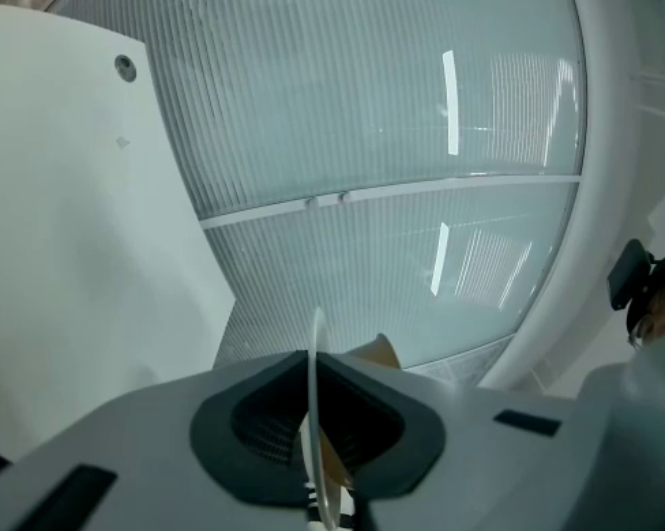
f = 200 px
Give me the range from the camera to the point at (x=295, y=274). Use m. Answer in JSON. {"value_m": 0.730}
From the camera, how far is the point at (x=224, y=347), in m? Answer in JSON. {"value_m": 0.919}
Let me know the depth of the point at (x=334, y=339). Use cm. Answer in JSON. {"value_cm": 96.1}
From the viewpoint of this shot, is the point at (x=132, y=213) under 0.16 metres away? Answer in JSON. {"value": false}
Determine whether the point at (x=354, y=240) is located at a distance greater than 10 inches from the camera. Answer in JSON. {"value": true}
